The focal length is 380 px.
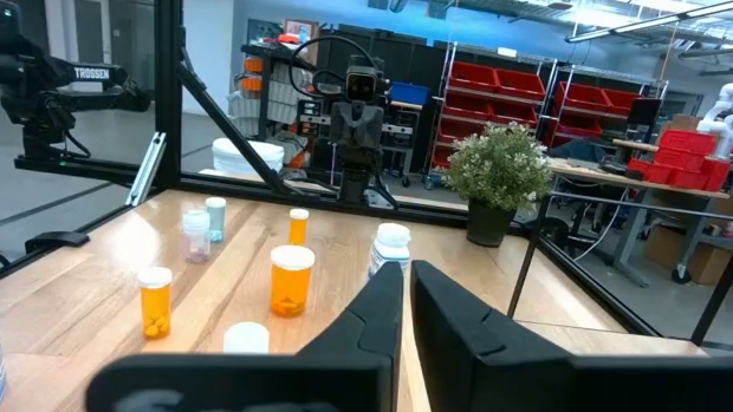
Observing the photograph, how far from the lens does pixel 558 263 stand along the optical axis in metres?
0.655

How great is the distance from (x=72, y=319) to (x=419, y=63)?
4.374m

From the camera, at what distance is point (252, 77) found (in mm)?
2641

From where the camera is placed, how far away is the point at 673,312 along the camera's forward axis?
7.853 feet

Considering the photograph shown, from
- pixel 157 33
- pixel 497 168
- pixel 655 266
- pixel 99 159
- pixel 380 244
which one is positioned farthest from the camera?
pixel 655 266

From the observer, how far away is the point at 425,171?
4700mm

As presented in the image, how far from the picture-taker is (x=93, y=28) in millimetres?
4550

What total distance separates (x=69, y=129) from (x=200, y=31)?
435.7 cm

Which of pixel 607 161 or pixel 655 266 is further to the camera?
pixel 655 266

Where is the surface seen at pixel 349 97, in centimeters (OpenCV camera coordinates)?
(-2.6, -16.8, 59.2)

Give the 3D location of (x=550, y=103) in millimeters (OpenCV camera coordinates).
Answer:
(2117, -1184, 4387)

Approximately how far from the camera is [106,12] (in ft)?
14.798

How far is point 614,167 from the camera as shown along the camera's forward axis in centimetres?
273.4

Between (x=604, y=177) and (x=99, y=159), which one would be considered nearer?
(x=99, y=159)

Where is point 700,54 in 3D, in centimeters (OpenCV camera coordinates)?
(370.4, -167.8, 421.3)

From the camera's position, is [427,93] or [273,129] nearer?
[273,129]

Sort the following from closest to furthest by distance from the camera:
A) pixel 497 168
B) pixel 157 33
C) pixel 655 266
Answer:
1. pixel 497 168
2. pixel 157 33
3. pixel 655 266

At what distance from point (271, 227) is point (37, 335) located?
1.129 feet

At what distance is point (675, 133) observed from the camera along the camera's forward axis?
8.209 ft

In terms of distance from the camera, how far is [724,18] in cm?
415.6

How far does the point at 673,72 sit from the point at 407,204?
203.01 inches

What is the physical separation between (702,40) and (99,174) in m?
5.797

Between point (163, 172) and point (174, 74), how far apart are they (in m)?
0.182
